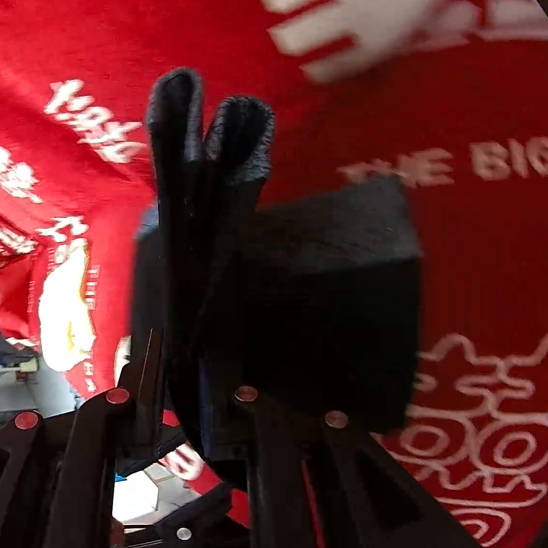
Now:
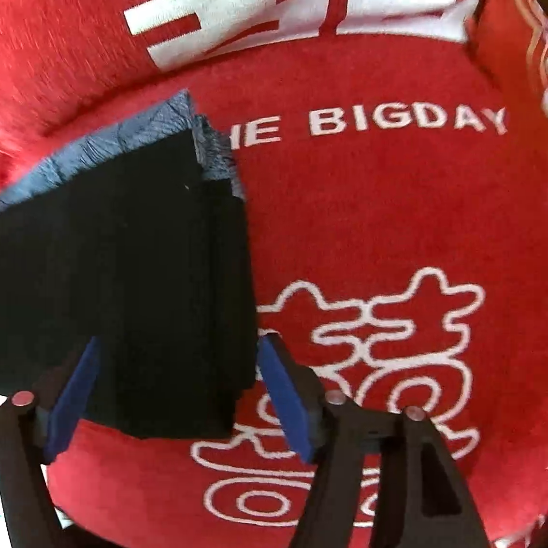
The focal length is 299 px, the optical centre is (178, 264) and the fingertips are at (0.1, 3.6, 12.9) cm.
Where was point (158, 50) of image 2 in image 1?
[314, 69]
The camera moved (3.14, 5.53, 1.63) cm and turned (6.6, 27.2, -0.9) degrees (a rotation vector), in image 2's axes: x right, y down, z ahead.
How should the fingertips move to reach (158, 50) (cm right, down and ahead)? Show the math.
Same point in image 1: (314, 69)
Lens distortion: too large to triangulate
Estimated depth ≈ 20.6 cm
Right of the camera ≈ -1.6 cm
Down from the camera ≈ -18.2 cm
From the fingertips = (right, down, depth) - fingertips = (-1.6, -18.2, 20.6) - (0.1, 3.6, 12.9) = (-1.7, -21.8, 7.7) cm
Is that point where the fingertips would close? no
